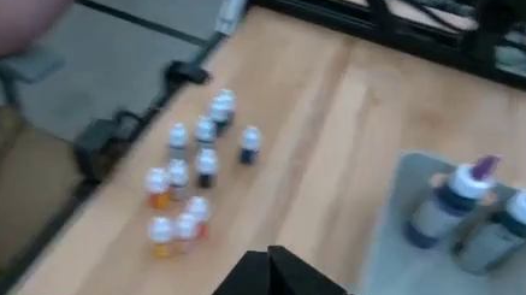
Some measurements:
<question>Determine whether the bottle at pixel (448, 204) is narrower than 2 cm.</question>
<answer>No</answer>
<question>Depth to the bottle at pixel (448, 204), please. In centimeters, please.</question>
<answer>33.6 cm, roughly.</answer>
